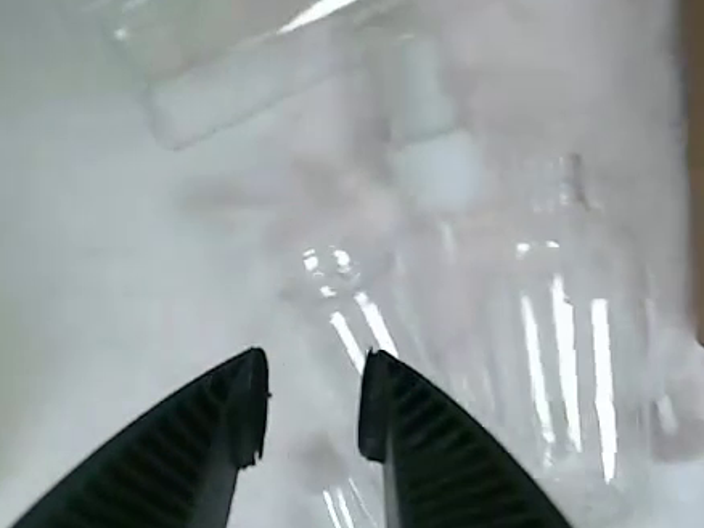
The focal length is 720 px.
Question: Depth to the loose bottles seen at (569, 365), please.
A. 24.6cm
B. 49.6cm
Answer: A

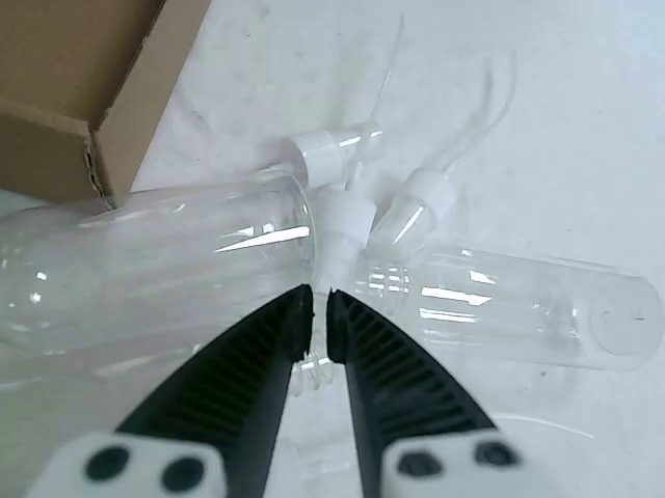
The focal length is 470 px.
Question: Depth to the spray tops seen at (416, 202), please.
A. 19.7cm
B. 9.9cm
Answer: A

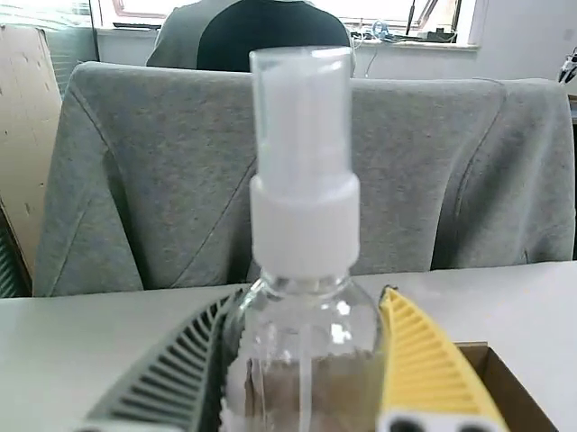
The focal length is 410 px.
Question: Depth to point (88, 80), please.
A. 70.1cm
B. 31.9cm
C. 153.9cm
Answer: B

